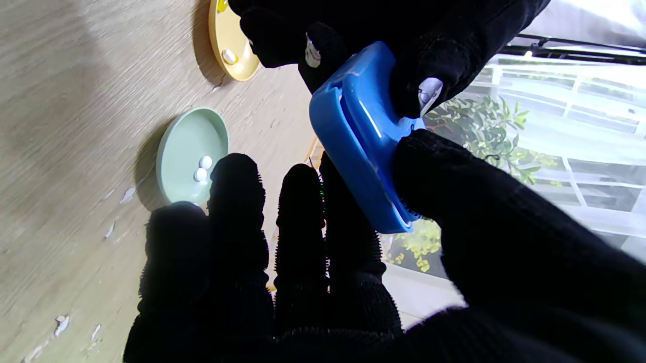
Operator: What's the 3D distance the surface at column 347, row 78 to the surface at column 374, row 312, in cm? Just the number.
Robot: 7.6
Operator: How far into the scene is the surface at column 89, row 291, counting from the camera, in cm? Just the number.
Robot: 20.5
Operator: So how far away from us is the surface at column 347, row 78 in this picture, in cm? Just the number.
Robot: 9.1
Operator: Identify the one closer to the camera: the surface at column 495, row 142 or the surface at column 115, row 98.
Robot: surface at column 115, row 98
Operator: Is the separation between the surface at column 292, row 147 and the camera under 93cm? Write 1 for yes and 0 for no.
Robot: 1
